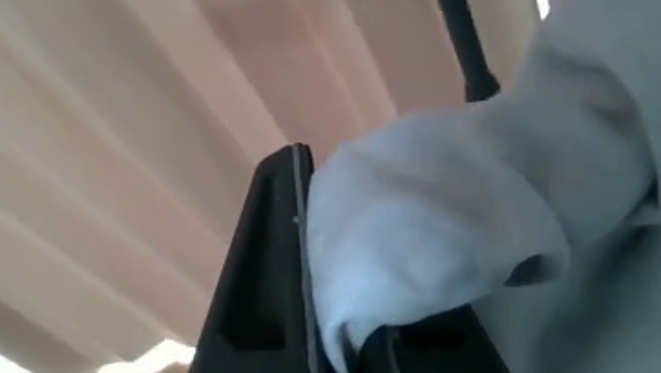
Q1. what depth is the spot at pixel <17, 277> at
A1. 1134 mm

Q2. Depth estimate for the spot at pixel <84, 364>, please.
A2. 1451 mm

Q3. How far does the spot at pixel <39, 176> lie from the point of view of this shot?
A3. 907 mm

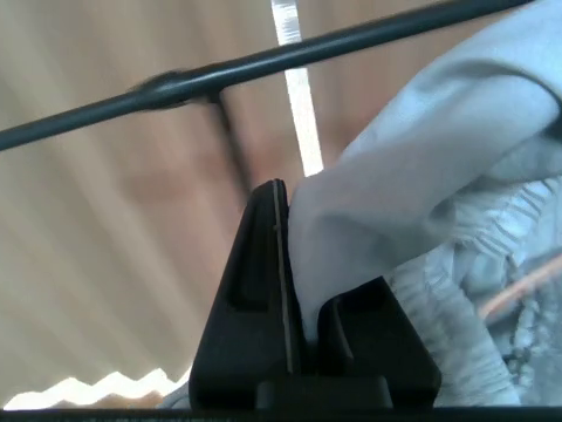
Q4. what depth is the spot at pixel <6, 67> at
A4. 525 mm

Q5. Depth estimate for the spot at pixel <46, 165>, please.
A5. 654 mm

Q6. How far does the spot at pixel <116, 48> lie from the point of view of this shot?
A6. 520 mm

